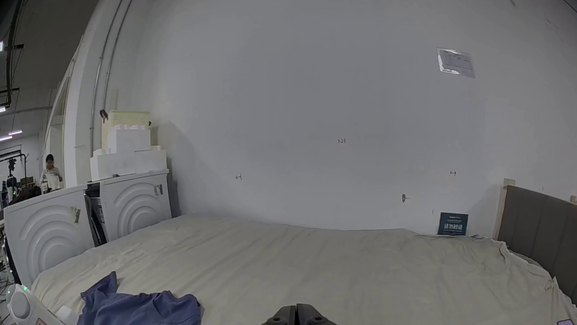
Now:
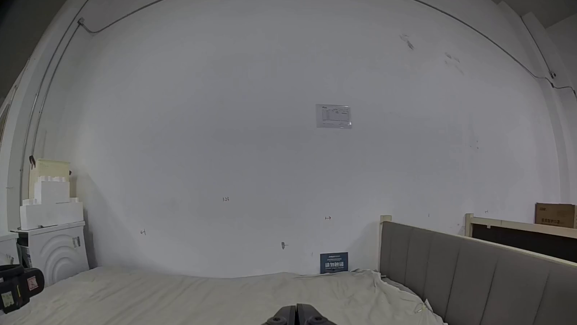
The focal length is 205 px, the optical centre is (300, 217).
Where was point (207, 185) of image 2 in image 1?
[319, 125]
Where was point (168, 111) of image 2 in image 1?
[266, 49]
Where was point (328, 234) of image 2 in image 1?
[452, 191]
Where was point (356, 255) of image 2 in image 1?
[475, 219]
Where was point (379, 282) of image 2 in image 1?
[505, 251]
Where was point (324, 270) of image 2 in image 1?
[442, 232]
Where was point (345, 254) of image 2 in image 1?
[465, 216]
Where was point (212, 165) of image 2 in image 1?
[325, 103]
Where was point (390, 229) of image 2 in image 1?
[517, 195]
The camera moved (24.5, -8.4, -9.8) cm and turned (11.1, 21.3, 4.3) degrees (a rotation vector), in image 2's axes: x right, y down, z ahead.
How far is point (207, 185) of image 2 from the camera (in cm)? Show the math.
In image 1: (319, 125)
Lens distortion: too large to triangulate
Estimated depth ≈ 116.4 cm
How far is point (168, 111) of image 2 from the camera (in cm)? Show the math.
In image 1: (266, 49)
Lens distortion: too large to triangulate
Estimated depth ≈ 110.4 cm
